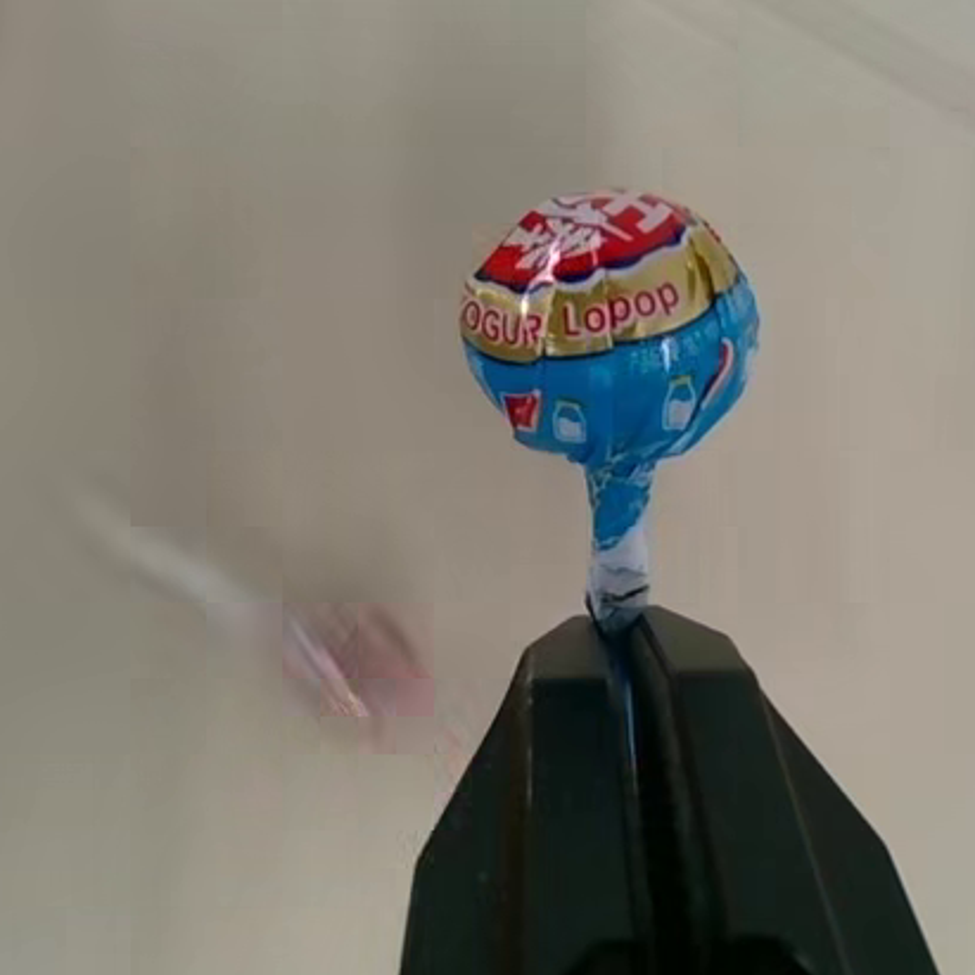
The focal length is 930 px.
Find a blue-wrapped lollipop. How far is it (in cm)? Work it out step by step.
Position in the image: (606, 326)
Edges: (523, 445), (757, 330)
Size in pixels = √((757 - 523)² + (445 - 330)²) = 261 px
Actual size ≈ 2.7 cm
Distance = focal length × actual size / size in pixels = 930 × 2.7 / 261 = 9.6 cm
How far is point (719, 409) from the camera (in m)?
0.094
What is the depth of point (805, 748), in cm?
7.4
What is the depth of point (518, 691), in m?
0.078
